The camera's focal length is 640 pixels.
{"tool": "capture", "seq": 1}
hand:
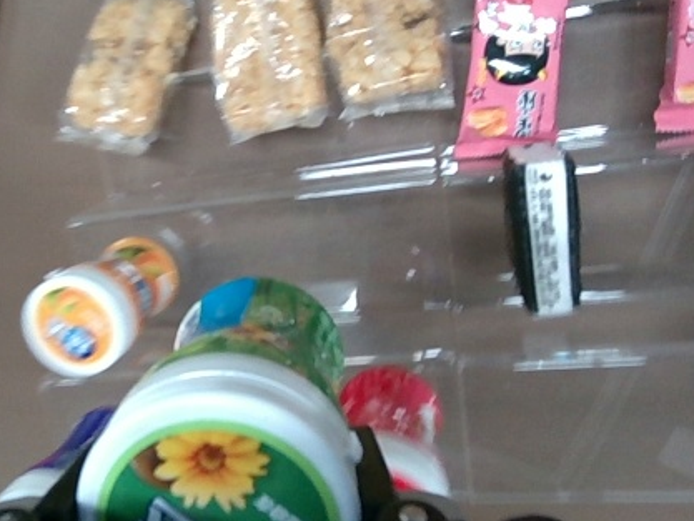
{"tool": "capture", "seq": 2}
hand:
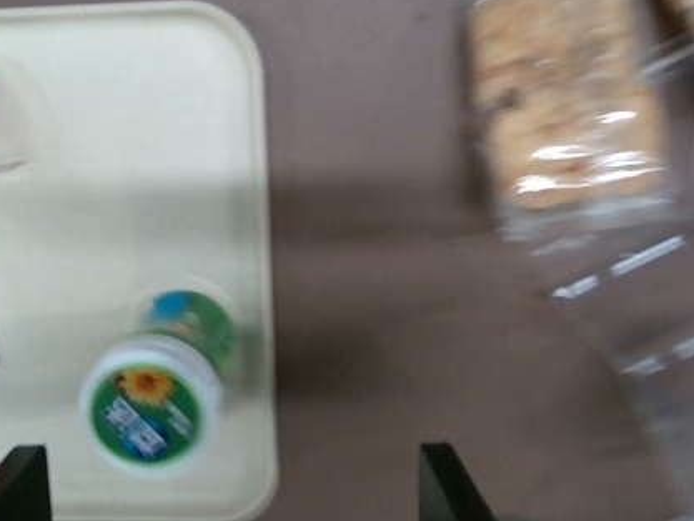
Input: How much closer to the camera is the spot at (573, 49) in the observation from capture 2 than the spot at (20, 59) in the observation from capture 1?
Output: 189mm
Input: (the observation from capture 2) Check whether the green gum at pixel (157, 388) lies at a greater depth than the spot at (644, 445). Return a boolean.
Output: False
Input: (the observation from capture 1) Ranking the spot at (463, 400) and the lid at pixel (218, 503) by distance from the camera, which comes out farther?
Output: The spot at (463, 400)
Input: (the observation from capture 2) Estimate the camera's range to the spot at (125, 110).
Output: 293mm
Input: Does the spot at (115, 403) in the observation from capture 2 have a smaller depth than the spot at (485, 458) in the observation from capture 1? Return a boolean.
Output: True
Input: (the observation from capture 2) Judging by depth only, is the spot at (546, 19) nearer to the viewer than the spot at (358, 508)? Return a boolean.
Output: True
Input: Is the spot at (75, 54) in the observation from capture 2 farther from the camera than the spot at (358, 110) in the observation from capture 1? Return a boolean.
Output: False
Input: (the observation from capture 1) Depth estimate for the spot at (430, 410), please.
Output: 309mm
